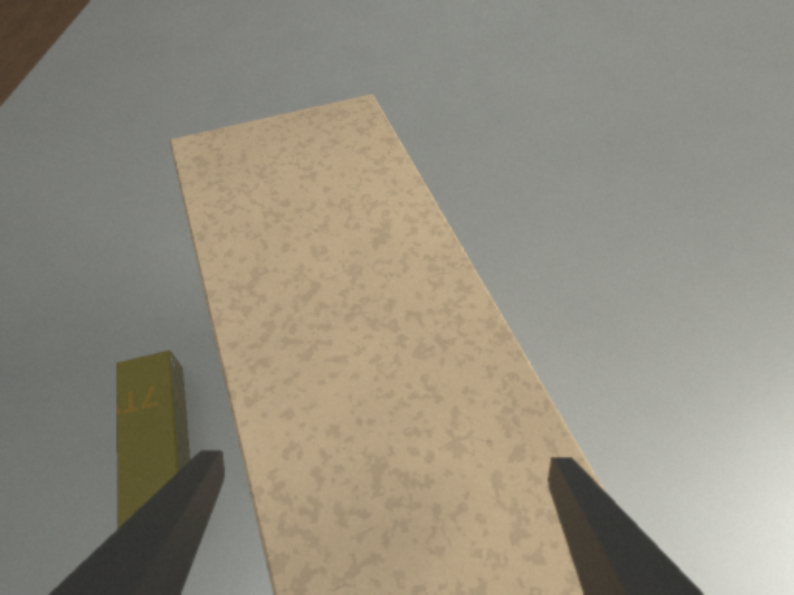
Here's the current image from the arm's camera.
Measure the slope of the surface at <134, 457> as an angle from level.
~0 degrees.
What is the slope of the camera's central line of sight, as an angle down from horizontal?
~56 degrees.
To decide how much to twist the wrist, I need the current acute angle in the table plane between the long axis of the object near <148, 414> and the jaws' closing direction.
~73 degrees.
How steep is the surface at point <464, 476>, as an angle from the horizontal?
~0 degrees.
